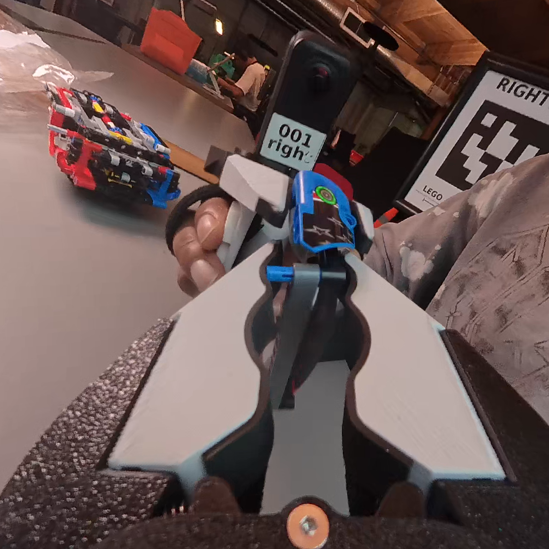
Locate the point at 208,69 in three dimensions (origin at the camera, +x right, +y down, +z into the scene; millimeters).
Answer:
(-494, -1598, 3049)

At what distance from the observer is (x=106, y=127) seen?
1.418 feet

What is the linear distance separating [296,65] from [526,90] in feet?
1.904

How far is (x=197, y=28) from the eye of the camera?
514.4cm

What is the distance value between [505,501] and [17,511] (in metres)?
0.075

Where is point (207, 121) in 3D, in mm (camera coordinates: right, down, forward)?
(-193, -463, 1174)

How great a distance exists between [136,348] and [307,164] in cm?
21.4

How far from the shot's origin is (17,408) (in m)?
0.195

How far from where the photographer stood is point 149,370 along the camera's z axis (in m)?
0.083

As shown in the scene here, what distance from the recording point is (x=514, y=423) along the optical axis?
0.066 m

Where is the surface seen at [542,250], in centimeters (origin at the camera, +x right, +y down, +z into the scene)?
(20.7, -1.8, 26.8)

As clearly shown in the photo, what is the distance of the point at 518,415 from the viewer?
6.7 cm

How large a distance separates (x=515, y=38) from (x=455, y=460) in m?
5.259

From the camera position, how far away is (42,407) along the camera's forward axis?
0.662 ft

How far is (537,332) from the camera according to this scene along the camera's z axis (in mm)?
232

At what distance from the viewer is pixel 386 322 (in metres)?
0.093
